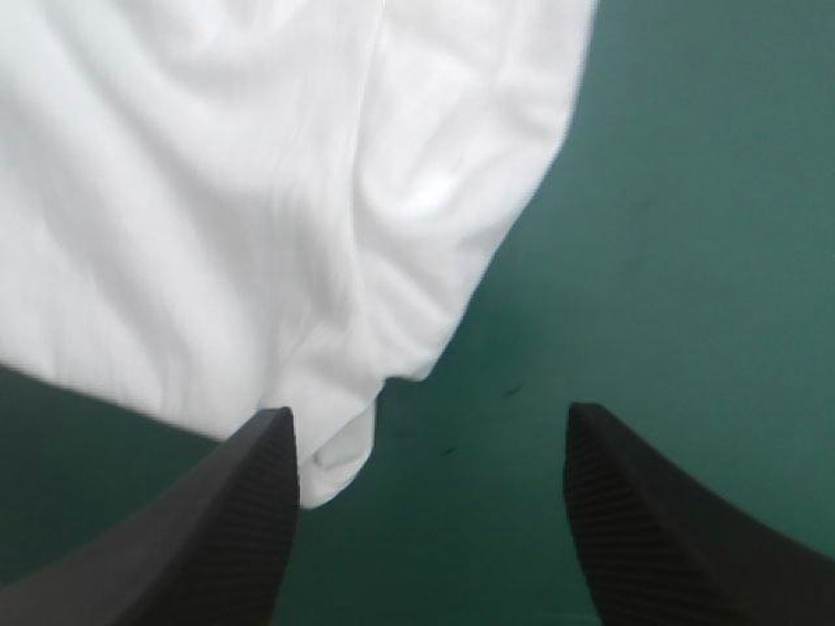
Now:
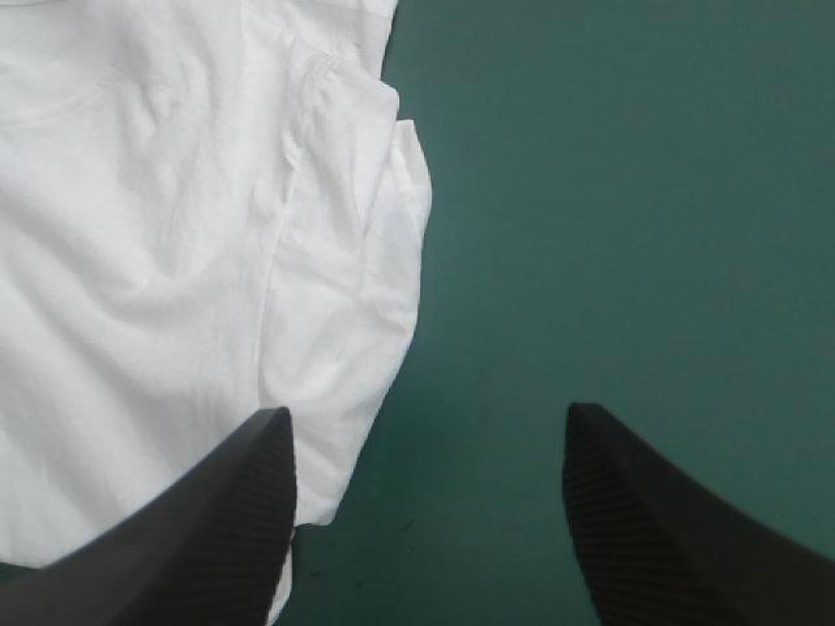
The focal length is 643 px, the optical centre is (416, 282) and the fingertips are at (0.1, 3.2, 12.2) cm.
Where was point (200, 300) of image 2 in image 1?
[283, 64]
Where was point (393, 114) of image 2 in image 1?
out of view
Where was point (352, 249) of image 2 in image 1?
[494, 6]
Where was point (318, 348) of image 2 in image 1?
[433, 150]
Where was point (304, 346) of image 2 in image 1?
[415, 144]
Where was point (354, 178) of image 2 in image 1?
out of view
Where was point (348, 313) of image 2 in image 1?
[477, 104]
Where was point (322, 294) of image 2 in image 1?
[445, 70]
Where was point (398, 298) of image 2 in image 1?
[547, 88]
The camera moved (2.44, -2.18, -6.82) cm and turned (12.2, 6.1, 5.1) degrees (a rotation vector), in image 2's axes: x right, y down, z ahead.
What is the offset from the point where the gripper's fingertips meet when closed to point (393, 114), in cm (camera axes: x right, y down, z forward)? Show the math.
In image 1: out of view, so can't triangulate
Depth by eye ≈ 31.1 cm
Right of the camera = (x − centre x) × depth / focal length = (393 − 416) × 31.1 / 643 = -1.1 cm
Down from the camera = (y − centre y) × depth / focal length = (114 − 282) × 31.1 / 643 = -8.1 cm
From the fingertips = (right, down, depth) − fingertips = (-1.1, -8.1, 31.1) − (0.1, 3.2, 12.2) = (-1.2, -11.3, 18.9) cm
Between the fingers? no
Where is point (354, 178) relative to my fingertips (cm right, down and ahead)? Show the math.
In image 1: out of view, so can't triangulate
Depth by eye ≈ 30.1 cm
Right of the camera = (x − centre x) × depth / focal length = (354 − 416) × 30.1 / 643 = -2.9 cm
Down from the camera = (y − centre y) × depth / focal length = (178 − 282) × 30.1 / 643 = -4.9 cm
From the fingertips = (right, down, depth) − fingertips = (-2.9, -4.9, 30.1) − (0.1, 3.2, 12.2) = (-3.0, -8.1, 17.9) cm
Between the fingers? no
